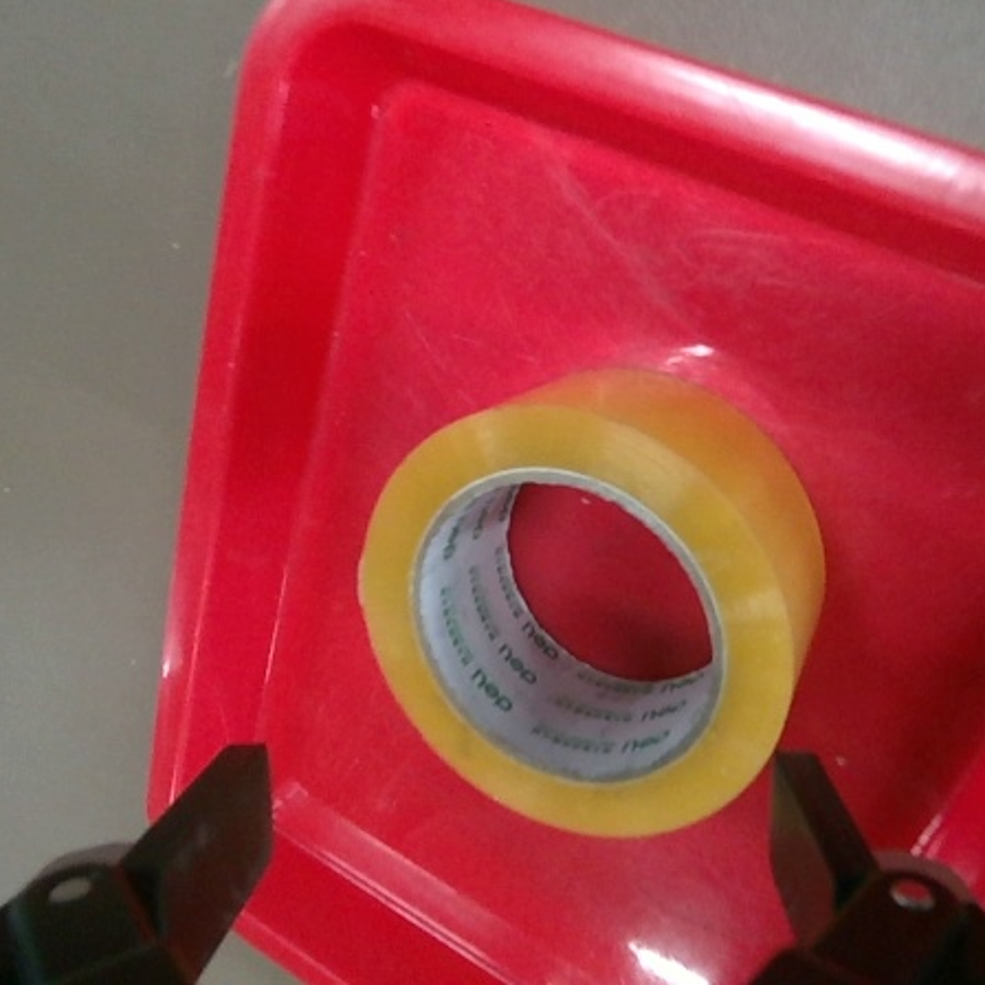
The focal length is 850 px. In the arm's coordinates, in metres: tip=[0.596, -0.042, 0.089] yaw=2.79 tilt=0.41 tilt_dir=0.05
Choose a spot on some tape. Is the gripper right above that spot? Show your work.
Tape: pixel (592, 629)
Where the gripper would land: (664, 587)
Error right in the picture ~ -0.023 m
Error up in the picture ~ -0.018 m
Picture right, in the arm's axes = (cos(yaw), sin(yaw)) = (cos(2.79), sin(2.79)) = (-0.939, 0.344)
Picture up, in the arm's axes = (-sin(yaw), cos(yaw)) = (-0.344, -0.939)
Move = error right * picture right + error up * picture up = -0.023 * (-0.939, 0.344) + (-0.018) * (-0.344, -0.939) = (0.028, 0.009) m
New position = tip + move = (0.596, -0.042) + (0.028, 0.009) = (0.624, -0.033) m
Length of the move = sqrt(0.028**2 + 0.009**2) = 0.029 m
Lined up (within 0.02 m)? 0.029 >= 0.02, so no
